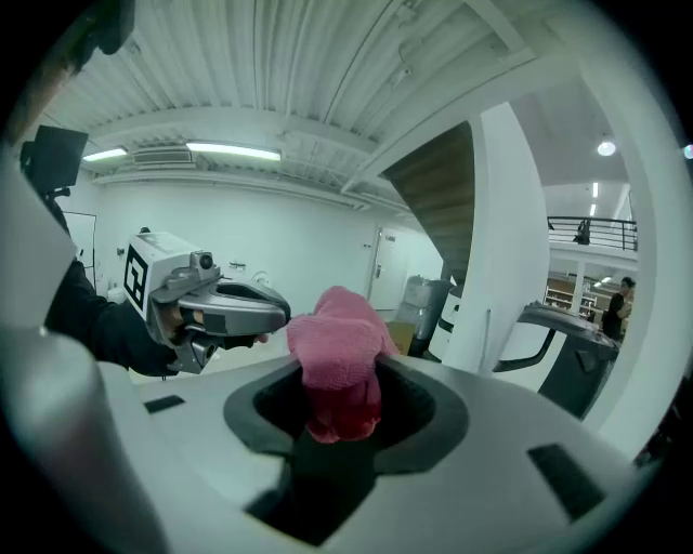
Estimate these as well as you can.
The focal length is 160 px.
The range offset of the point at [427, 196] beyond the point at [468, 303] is 1.1 m.
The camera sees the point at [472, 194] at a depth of 1.5 m.
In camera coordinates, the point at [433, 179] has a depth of 1.7 m.
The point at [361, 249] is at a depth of 3.6 m.
